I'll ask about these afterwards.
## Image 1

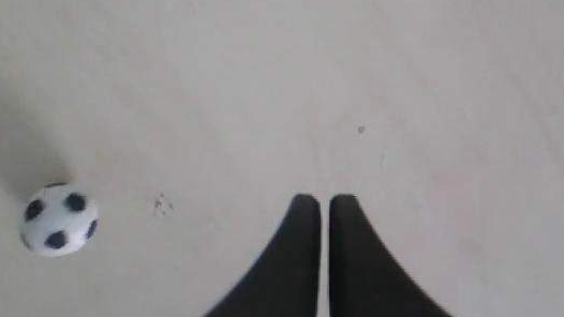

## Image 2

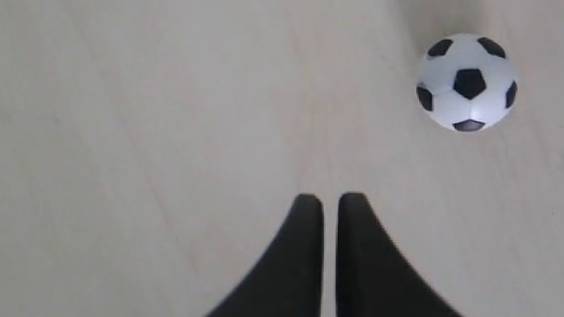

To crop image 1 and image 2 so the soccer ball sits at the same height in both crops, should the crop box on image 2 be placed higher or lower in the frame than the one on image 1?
higher
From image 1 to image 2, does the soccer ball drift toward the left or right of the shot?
right
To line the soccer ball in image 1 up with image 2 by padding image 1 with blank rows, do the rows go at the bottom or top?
bottom
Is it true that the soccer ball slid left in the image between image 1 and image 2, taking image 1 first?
no
